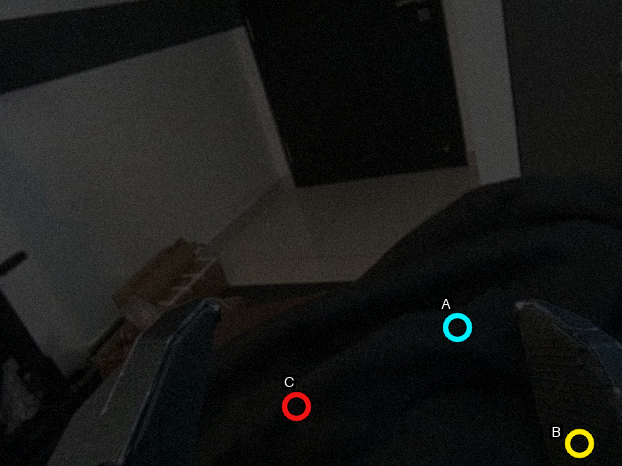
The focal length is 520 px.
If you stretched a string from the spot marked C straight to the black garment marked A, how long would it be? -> 0.039 m
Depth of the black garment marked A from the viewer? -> 0.114 m
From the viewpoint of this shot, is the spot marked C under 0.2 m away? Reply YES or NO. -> YES
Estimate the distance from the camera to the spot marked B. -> 0.081 m
